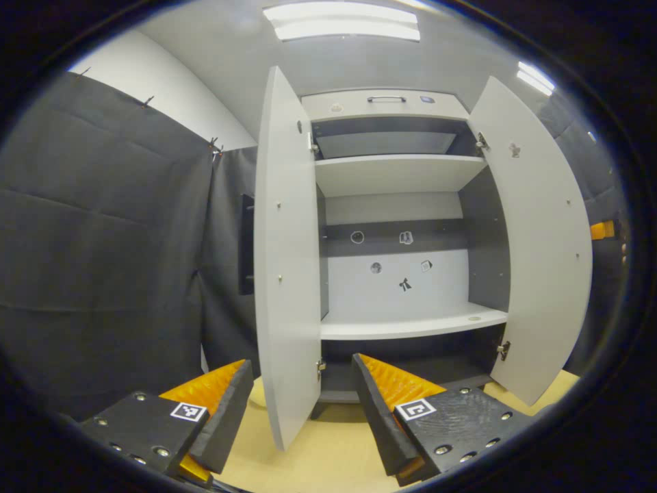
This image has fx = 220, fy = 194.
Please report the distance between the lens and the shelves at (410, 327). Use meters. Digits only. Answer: 0.473
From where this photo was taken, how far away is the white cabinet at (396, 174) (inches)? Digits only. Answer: 23.5
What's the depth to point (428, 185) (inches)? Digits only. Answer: 26.1
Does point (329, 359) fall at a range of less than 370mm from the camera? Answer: No
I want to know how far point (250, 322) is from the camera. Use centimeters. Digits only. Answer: 92.0
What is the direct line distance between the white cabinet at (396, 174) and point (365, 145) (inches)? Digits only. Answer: 7.3
